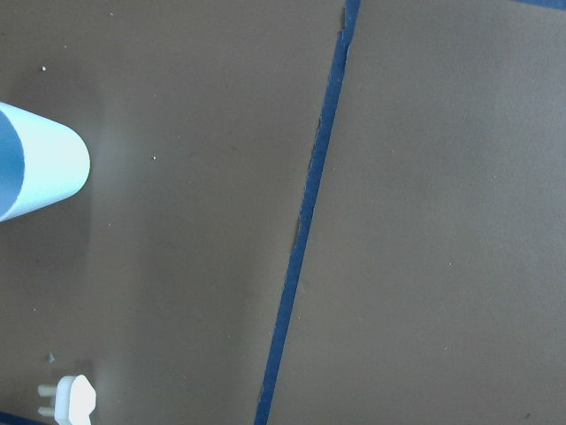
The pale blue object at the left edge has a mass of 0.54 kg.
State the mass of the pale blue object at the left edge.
0.54 kg
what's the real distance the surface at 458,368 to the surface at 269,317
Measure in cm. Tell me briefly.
roughly 14.5 centimeters
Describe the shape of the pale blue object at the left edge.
Cylindrical
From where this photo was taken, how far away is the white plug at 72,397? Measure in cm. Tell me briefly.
30.4 centimeters.
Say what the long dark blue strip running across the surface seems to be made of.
It seems to be made of adhesive tape.
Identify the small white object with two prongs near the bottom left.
It looks like a white electrical plug.
